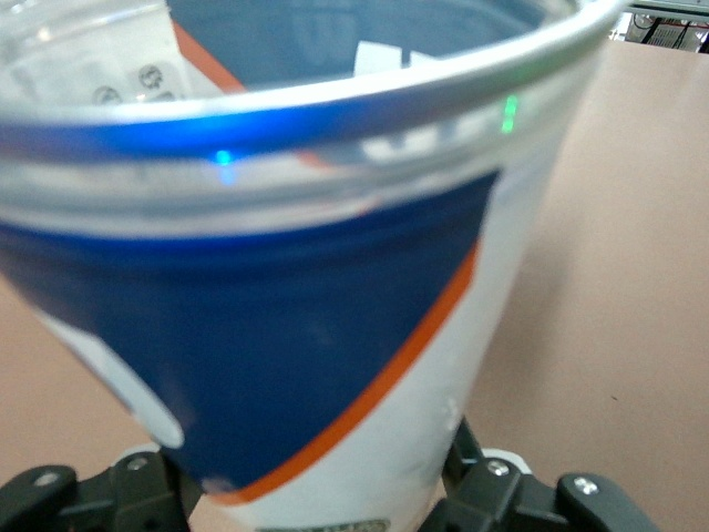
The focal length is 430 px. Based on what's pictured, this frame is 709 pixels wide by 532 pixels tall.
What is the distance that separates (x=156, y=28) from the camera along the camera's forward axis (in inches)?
5.89

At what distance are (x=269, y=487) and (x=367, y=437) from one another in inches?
1.04

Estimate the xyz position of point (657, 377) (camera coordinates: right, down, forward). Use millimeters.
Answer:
(206, 73, 292)

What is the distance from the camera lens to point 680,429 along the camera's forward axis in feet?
0.868

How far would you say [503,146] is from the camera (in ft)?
0.587

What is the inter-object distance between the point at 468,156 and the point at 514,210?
0.065 m

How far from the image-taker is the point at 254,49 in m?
0.164

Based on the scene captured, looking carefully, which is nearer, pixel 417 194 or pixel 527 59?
pixel 417 194

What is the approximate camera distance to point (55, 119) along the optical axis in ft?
0.336

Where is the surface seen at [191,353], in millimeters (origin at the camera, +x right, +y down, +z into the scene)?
(-34, 17, 87)

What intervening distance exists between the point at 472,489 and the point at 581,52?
35.7 centimetres

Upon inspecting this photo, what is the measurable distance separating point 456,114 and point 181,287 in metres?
0.102

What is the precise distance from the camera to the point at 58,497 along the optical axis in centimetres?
9.2

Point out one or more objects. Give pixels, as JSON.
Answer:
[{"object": "clear ball can", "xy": [331, 278]}]

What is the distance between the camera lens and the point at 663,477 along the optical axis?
0.244 meters

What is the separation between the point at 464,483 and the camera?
3.83 inches

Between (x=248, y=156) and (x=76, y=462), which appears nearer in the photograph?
(x=248, y=156)

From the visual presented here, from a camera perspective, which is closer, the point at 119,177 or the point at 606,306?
the point at 119,177
